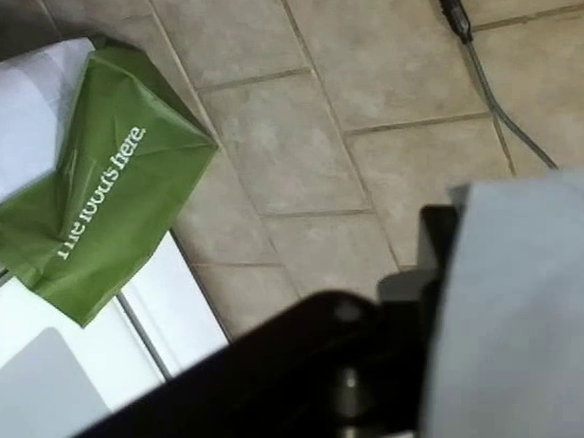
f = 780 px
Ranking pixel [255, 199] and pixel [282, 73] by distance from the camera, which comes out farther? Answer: pixel [255, 199]
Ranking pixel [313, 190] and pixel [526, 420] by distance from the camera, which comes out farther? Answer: pixel [313, 190]
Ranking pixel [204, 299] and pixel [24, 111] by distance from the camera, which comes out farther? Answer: pixel [204, 299]
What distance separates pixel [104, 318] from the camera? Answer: roughly 172 cm
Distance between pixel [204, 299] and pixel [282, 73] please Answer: roughly 74 cm
